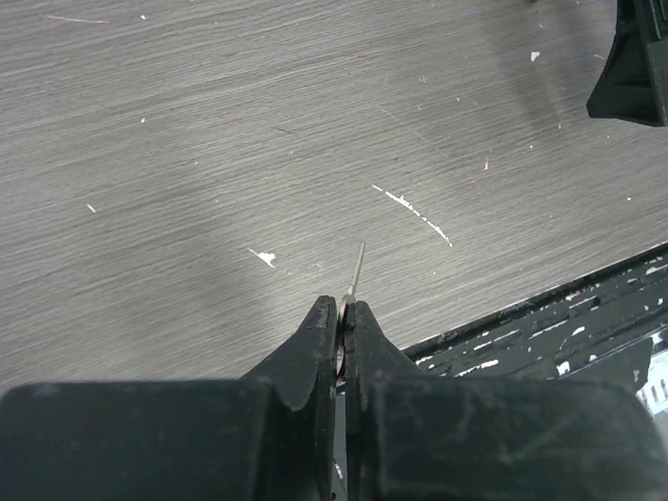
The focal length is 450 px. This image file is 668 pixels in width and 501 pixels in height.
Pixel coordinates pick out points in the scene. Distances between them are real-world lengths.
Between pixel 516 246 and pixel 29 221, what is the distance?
14.01 inches

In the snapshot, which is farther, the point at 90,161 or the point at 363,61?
the point at 363,61

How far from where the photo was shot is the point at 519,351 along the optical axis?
36.2 cm

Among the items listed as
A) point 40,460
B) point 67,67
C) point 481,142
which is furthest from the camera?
point 481,142

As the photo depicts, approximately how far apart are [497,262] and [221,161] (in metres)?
0.227

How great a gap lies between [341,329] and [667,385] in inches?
16.15

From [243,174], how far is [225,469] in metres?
0.308

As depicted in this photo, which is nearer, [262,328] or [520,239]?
[262,328]

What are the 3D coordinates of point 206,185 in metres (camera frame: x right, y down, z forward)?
(-0.090, -0.046, 0.321)

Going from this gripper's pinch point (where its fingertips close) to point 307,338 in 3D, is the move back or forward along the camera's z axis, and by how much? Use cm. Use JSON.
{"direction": "back", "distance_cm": 4.5}

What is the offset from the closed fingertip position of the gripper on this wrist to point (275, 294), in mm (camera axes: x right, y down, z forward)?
(-44, 13, 178)

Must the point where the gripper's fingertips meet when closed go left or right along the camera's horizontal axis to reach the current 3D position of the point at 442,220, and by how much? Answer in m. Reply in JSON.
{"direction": "right", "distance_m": 0.084}

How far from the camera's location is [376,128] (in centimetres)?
34.5

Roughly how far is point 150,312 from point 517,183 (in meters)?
0.298

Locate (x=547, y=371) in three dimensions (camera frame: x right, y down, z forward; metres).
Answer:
(0.177, 0.100, 0.366)

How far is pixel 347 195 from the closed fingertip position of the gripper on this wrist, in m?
0.200

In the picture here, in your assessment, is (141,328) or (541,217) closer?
(141,328)

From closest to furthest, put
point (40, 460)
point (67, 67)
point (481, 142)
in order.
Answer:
point (40, 460) < point (67, 67) < point (481, 142)

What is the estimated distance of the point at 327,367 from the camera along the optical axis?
0.092 m

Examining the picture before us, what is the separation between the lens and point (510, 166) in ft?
1.200

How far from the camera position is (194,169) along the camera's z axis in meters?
0.320

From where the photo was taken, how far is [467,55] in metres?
0.361

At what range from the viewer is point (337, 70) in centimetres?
34.1

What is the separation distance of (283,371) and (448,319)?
28.6cm

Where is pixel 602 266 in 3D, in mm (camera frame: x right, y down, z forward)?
(231, 14, 379)

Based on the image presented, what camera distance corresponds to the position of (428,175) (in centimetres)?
35.2

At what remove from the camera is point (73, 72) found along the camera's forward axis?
0.307 meters
